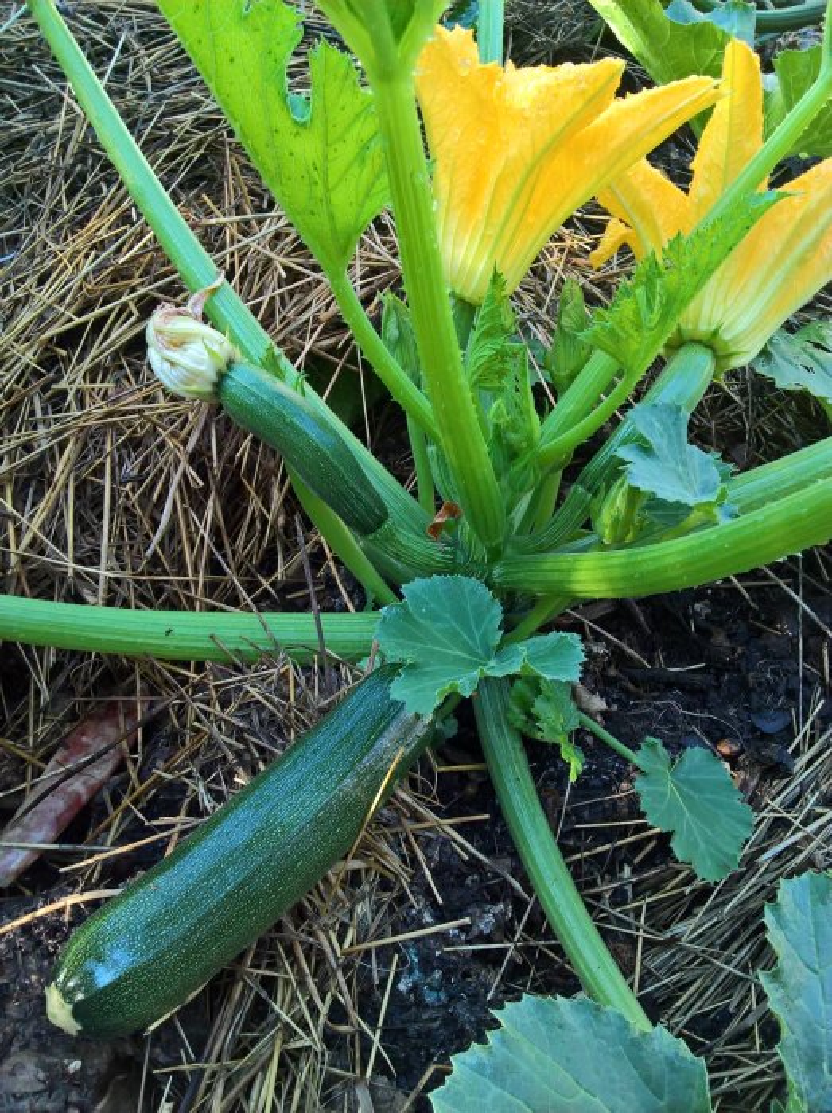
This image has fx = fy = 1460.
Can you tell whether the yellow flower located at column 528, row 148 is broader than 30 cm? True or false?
false
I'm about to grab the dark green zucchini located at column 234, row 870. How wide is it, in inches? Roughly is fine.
2 in
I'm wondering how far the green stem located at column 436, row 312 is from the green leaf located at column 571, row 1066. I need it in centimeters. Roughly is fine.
28 cm
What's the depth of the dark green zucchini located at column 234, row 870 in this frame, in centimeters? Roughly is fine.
61 cm
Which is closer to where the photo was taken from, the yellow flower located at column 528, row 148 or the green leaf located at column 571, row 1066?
the green leaf
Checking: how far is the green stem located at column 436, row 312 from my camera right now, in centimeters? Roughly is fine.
55 cm
